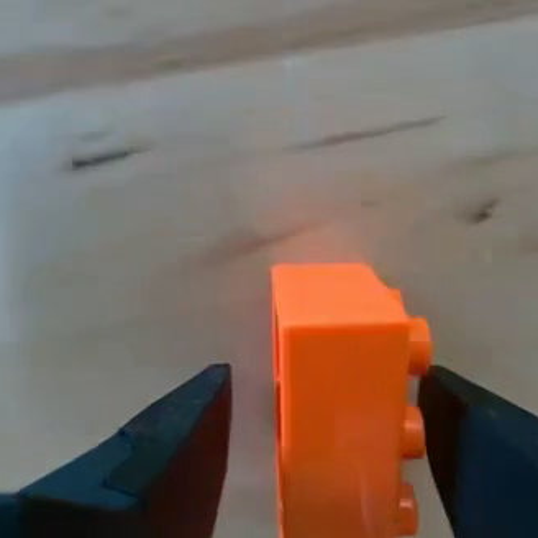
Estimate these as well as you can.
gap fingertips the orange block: 28 millimetres.
